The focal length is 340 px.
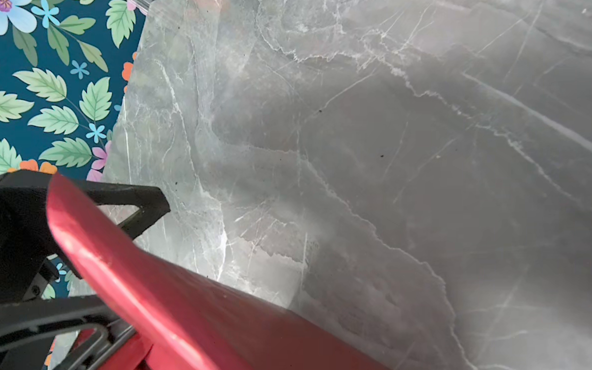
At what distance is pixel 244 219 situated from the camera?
0.299m

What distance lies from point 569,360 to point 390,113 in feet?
0.508

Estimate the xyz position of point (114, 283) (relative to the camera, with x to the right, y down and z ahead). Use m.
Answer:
(-0.045, 0.023, 0.082)

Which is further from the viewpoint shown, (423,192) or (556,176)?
(423,192)

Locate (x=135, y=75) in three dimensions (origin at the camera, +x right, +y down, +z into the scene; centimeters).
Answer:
(-26.9, -17.0, 57.5)

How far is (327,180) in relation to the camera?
249 millimetres

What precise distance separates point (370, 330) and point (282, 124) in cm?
17.4

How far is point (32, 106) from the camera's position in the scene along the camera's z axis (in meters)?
0.564

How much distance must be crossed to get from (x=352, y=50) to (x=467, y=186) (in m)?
0.136

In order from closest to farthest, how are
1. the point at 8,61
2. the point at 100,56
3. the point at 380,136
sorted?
the point at 380,136 < the point at 8,61 < the point at 100,56

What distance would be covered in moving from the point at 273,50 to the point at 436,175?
0.676ft

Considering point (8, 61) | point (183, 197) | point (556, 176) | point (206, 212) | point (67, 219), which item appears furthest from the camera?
point (8, 61)

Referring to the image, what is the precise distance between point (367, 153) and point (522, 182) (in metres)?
0.092

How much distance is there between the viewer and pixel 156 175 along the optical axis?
43.6 centimetres

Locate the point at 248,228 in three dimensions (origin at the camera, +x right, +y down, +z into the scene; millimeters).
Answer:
(-41, 37, 292)

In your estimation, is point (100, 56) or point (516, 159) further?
point (100, 56)

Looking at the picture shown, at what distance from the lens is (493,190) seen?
6.92 inches

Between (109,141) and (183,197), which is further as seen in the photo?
(109,141)

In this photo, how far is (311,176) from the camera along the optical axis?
0.852 ft

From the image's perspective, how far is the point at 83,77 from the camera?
24.05 inches

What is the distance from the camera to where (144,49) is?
1.890 feet

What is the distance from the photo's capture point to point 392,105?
0.753 ft

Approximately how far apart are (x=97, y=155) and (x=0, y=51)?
19.5 cm
